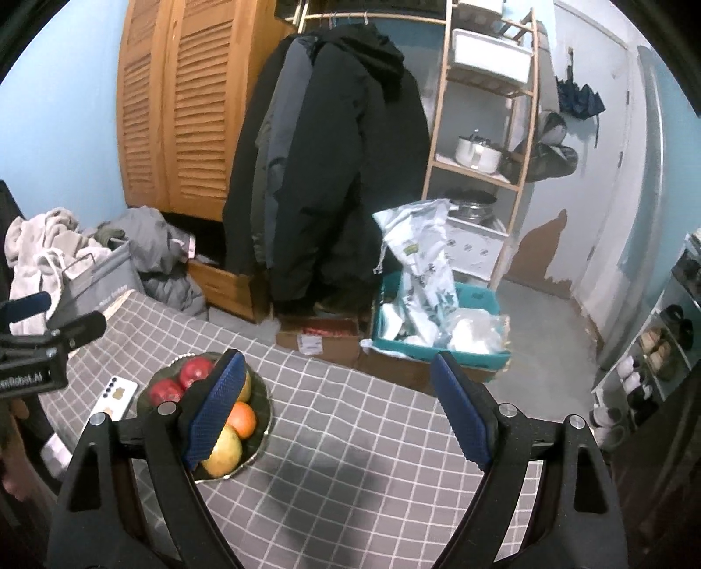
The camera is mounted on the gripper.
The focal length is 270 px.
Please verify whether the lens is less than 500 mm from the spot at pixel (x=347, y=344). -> No
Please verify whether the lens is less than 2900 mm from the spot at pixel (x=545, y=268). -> Yes
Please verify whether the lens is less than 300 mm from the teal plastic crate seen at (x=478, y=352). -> No
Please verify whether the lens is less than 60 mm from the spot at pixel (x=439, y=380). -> No
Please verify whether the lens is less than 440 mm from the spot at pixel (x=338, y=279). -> No
